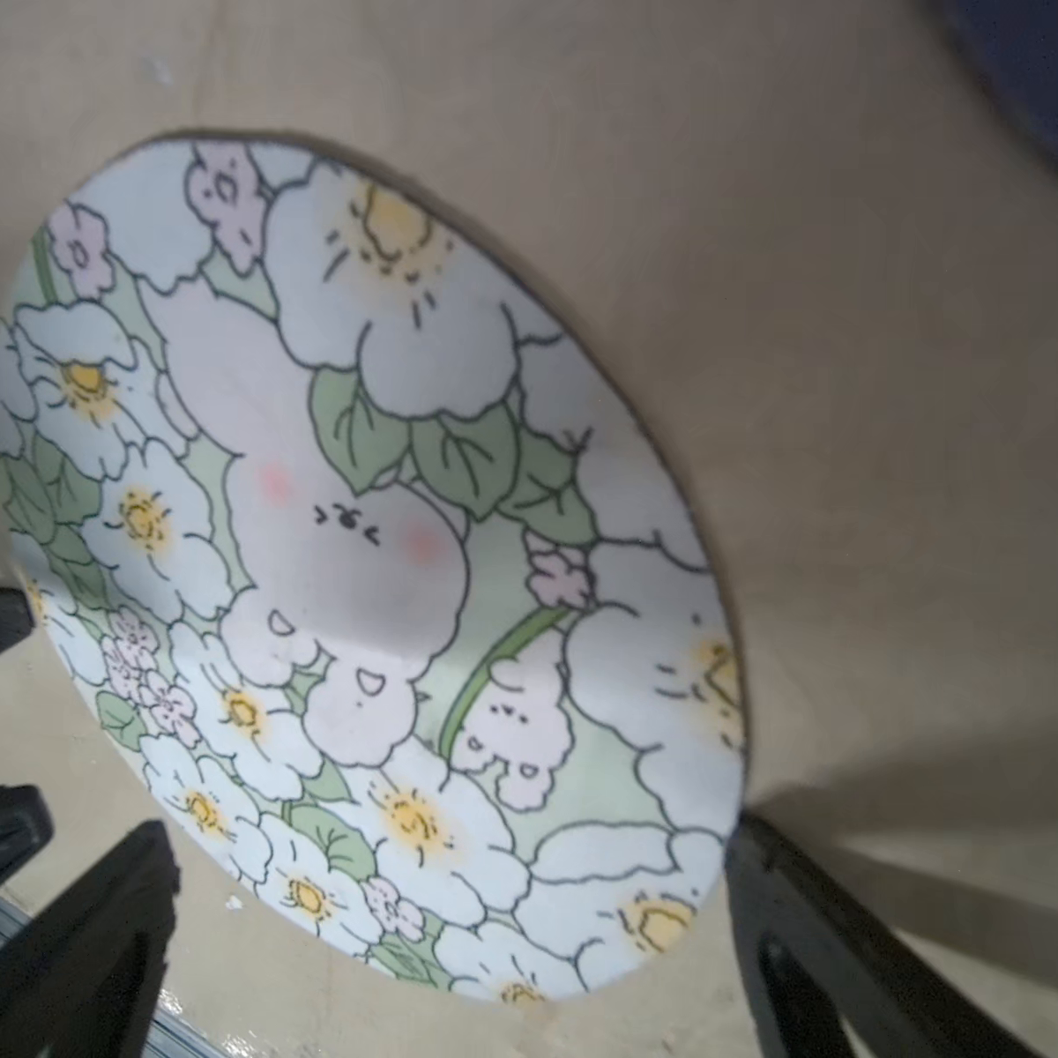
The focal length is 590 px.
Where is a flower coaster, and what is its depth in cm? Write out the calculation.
Position in the image: (369, 568)
Edge pixels: (78, 189), (660, 955)
Span in the image = √((660 − 78)² + (955 − 189)²) = 962 px
True span ≈ 15.5 cm
Depth = focal length × true span / span in the image = 590 × 15.5 / 962 = 9.5 cm
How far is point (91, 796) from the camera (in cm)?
19.0
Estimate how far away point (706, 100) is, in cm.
5.6
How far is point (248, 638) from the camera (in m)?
0.121
